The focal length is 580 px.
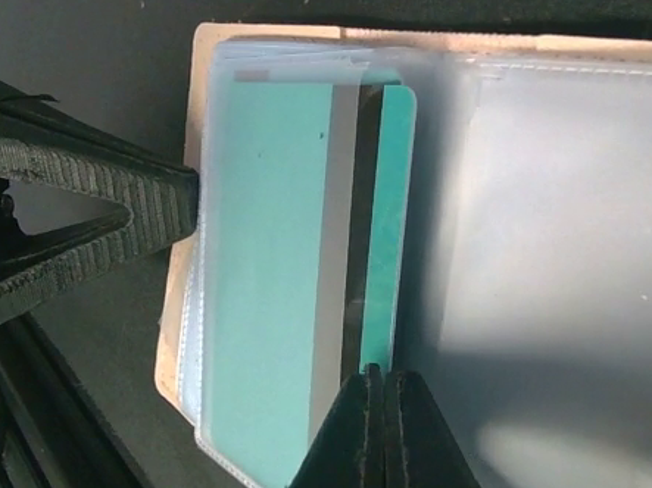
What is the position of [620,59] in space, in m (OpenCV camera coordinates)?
(0.042, -0.026, 0.077)

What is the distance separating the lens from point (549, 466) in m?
0.089

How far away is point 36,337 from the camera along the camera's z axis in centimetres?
25.9

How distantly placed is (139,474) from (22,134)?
120 millimetres

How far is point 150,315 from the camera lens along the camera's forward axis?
182mm

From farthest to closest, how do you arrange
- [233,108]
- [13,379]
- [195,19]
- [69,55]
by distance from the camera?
[13,379], [69,55], [195,19], [233,108]

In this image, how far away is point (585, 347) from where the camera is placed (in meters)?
0.083

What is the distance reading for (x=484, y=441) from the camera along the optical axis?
0.317ft

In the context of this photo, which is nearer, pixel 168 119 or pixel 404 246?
pixel 404 246

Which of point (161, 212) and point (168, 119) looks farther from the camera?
point (168, 119)

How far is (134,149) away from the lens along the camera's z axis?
145 mm

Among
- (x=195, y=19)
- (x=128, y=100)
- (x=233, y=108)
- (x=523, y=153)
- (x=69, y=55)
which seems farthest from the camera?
(x=69, y=55)

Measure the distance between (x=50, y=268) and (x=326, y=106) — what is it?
8.3cm

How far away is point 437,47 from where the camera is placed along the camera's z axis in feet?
0.326

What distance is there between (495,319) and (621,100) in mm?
39

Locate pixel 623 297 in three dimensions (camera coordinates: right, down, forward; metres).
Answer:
(0.042, 0.008, 0.079)

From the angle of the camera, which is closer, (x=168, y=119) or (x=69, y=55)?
(x=168, y=119)

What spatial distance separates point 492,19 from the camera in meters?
0.094

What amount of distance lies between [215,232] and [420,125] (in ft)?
0.194

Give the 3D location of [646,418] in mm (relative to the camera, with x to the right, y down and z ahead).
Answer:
(45, 24, 78)

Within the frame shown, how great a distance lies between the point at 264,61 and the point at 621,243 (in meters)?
0.081

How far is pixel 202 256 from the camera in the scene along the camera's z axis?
144mm

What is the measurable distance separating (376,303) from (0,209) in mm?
121
